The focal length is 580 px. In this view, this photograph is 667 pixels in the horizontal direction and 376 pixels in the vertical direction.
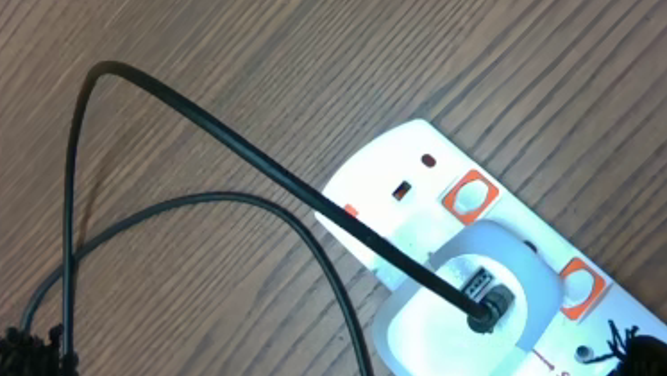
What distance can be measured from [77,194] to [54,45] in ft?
0.305

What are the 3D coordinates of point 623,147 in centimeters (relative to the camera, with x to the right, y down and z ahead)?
(12.6, -1.8, 24.9)

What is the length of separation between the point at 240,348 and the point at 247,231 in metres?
0.058

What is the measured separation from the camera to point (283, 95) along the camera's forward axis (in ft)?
0.977

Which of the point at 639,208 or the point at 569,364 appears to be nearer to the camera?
the point at 569,364

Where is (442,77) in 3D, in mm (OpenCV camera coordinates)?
(52, -53, 274)

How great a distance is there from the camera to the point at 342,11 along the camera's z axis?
0.291 meters

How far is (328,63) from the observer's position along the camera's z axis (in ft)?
0.957

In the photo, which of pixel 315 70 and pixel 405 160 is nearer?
pixel 405 160

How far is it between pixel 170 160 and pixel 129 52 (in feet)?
0.229

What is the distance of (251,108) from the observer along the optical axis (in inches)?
11.91

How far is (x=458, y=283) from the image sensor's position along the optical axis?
0.209 m

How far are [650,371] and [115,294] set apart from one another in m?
0.286

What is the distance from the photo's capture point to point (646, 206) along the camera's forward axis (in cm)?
24.5

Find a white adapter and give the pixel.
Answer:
(462, 330)

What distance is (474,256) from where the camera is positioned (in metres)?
0.208

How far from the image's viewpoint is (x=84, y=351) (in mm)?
322
